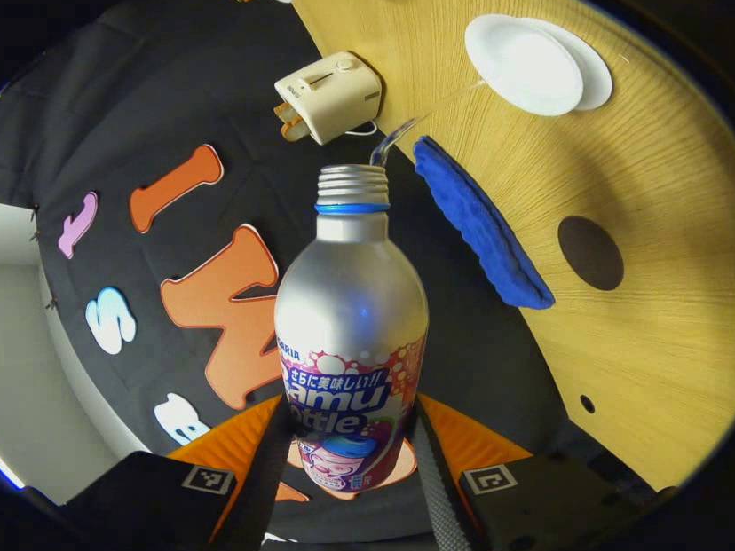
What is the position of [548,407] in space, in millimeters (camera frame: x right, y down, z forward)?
(404, 319, 464)

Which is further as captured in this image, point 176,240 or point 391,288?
point 176,240

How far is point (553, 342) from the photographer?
428 millimetres

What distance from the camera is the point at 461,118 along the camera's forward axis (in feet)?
0.952

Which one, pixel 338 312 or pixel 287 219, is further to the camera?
pixel 287 219

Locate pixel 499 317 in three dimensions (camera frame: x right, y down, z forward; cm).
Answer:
(25.4, 8.8, 49.8)

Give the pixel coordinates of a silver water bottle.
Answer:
(350, 316)

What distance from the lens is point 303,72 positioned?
1.126 feet

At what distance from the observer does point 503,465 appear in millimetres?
63

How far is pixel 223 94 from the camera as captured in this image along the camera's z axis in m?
0.498

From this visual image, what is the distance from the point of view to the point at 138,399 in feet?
1.823

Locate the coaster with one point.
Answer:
(589, 253)

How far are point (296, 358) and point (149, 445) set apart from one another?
3.415 feet

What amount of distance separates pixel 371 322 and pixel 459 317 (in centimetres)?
45.3

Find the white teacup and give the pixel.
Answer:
(522, 62)

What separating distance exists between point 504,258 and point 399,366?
32.6 centimetres

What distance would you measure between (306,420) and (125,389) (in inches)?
35.59

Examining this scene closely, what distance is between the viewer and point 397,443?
11.3 cm

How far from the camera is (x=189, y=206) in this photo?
0.546 meters

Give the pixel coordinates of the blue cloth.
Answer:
[478,223]
